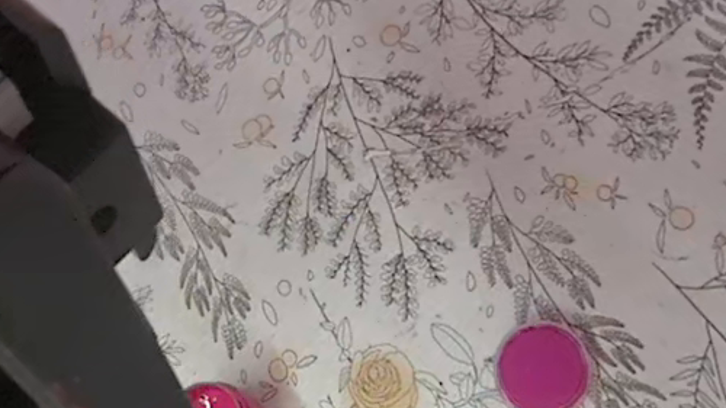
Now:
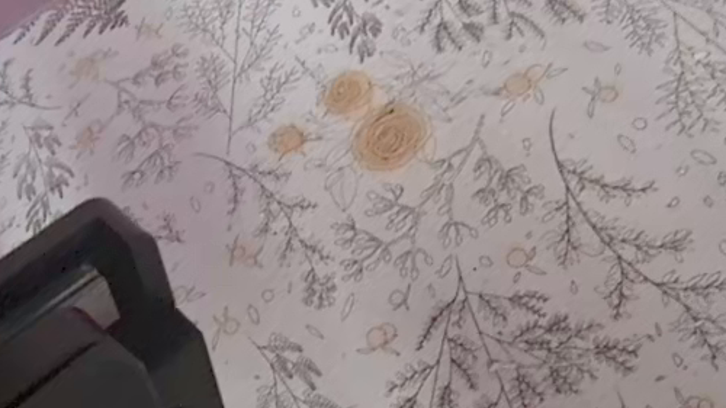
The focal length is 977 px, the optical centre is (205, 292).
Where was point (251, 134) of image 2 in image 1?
out of view
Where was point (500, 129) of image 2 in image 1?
out of view
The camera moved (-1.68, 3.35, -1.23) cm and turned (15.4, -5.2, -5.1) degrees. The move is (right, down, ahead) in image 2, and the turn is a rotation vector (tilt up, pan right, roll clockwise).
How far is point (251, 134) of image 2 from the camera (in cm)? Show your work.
Same point in image 1: out of view, so can't triangulate
Depth ~ 52.7 cm
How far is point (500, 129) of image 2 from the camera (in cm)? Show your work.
Same point in image 1: out of view, so can't triangulate
Depth ~ 46.5 cm
